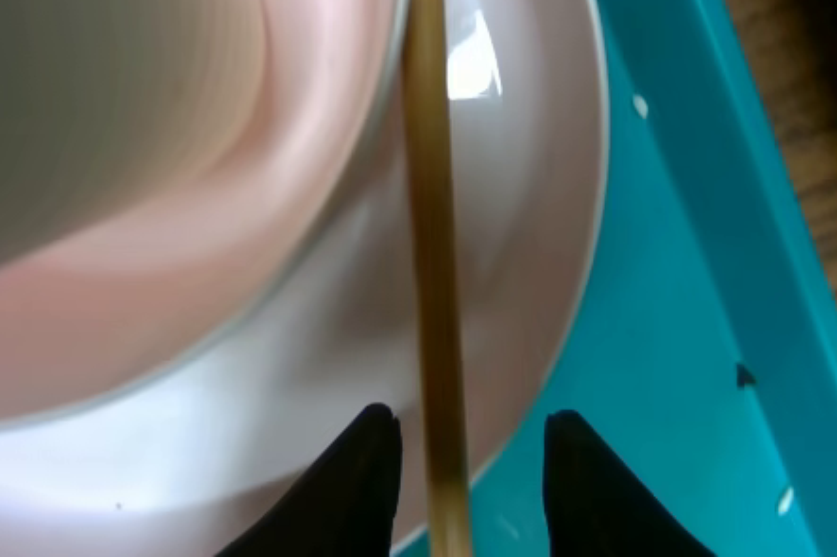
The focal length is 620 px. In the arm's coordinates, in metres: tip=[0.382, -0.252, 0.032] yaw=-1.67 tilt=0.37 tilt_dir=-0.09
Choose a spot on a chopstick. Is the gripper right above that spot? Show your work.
Chopstick: pixel (424, 63)
Where the gripper would land: (469, 391)
Gap right in the picture ≈ -0.009 m
Gap up in the picture ≈ 0.060 m
Picture right, in the arm's axes = (cos(yaw), sin(yaw)) = (cos(-1.67), sin(-1.67)) = (-0.099, -0.995)
Picture up, in the arm's axes = (-sin(yaw), cos(yaw)) = (0.995, -0.099)
Move = gap right × picture right + gap up × picture up = -0.009 × (-0.099, -0.995) + 0.060 × (0.995, -0.099) = (0.061, 0.003) m
New position = tip + move = (0.382, -0.252) + (0.061, 0.003) = (0.443, -0.249) m
Distance to move = √(0.061² + 0.003²) = 0.061 m
Lined up (within 0.02 m)? 0.061 ≥ 0.02, so no
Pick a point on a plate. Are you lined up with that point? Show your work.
Plate: pixel (146, 474)
Where the gripper would land: (469, 391)
Gap right in the picture ≈ -0.067 m
Gap up in the picture ≈ -0.023 m
Picture right, in the arm's axes = (cos(yaw), sin(yaw)) = (cos(-1.67), sin(-1.67)) = (-0.099, -0.995)
Picture up, in the arm's axes = (-sin(yaw), cos(yaw)) = (0.995, -0.099)
Move = gap right × picture right + gap up × picture up = -0.067 × (-0.099, -0.995) + (-0.023) × (0.995, -0.099) = (-0.016, 0.069) m
New position = tip + move = (0.382, -0.252) + (-0.016, 0.069) = (0.366, -0.183) m
Distance to move = √((-0.016)² + 0.069²) = 0.071 m
Lined up (within 0.02 m)? 0.071 ≥ 0.02, so no
